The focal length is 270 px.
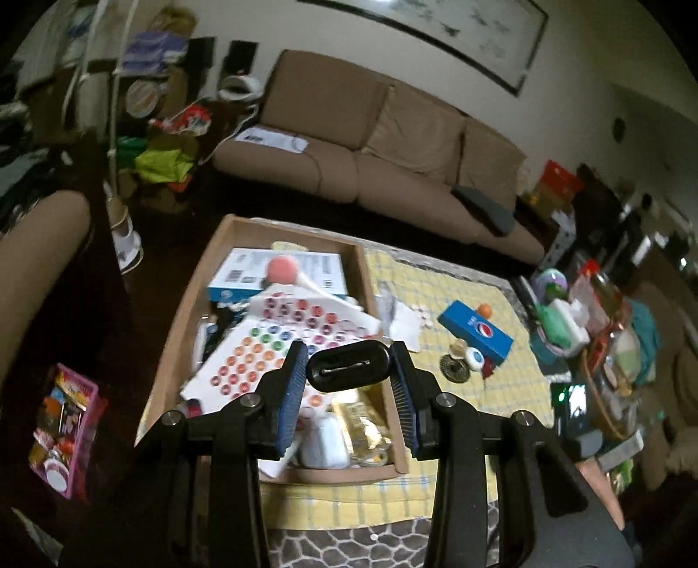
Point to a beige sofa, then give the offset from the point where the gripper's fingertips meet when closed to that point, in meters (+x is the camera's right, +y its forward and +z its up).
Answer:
[393, 144], offset (0.250, 1.175, 0.772)

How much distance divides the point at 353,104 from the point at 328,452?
1.54m

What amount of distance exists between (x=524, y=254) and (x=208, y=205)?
1.65 metres

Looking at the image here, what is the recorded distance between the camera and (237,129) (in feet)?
3.07

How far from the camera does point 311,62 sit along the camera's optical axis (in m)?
1.12

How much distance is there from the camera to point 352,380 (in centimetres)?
11.3

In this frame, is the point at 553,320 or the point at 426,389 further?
the point at 553,320

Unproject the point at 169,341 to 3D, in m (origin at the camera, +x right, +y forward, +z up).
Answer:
(-0.169, 0.212, -0.057)

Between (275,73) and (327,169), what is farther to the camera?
(275,73)

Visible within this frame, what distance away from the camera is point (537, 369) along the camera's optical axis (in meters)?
0.49

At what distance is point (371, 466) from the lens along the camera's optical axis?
195mm

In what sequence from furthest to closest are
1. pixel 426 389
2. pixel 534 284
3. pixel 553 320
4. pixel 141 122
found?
pixel 141 122 → pixel 534 284 → pixel 553 320 → pixel 426 389

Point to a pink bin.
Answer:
(66, 428)

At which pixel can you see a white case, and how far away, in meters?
[325,444], 0.181 meters

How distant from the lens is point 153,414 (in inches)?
6.26

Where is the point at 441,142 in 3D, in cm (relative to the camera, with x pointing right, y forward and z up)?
(54.1, 133.1, 80.0)

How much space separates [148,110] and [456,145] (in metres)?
1.78

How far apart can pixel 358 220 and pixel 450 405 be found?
1071 millimetres

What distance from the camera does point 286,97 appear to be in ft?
3.93

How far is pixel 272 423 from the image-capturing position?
6.8cm

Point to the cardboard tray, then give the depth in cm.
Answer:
(175, 332), 22.1 cm

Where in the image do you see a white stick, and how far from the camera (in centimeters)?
[282,270], 30.1 centimeters
